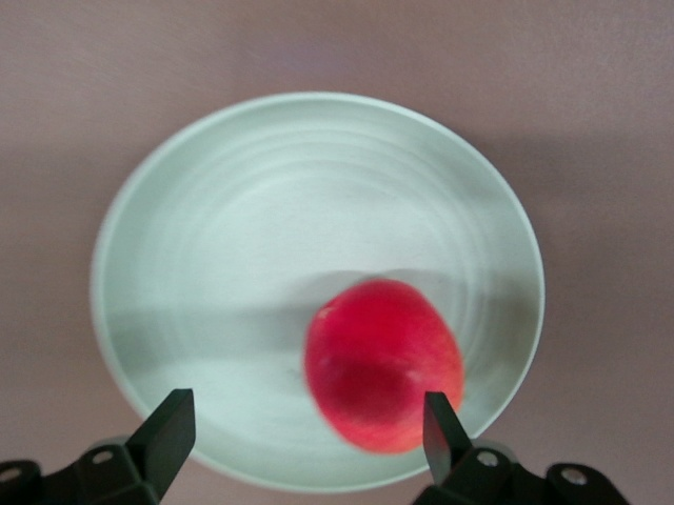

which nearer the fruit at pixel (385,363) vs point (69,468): Point (69,468)
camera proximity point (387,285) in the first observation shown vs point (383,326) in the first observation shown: Point (383,326) in the first observation shown
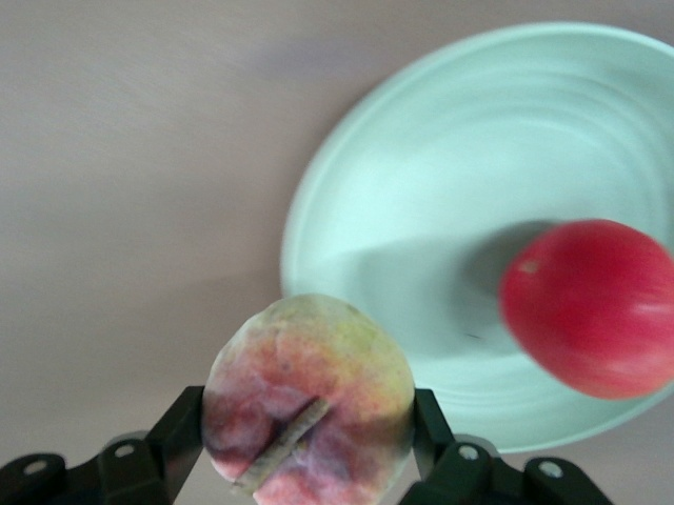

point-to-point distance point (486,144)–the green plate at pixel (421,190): 0.04 m
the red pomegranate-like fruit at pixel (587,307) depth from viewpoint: 0.17 m
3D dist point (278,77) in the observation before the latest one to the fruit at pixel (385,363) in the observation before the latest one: 0.14 m
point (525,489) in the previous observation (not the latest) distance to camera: 0.10 m
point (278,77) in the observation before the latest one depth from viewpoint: 0.19 m
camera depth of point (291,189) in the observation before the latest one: 0.20 m
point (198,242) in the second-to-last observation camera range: 0.21 m
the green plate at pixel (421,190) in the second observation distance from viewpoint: 0.21 m
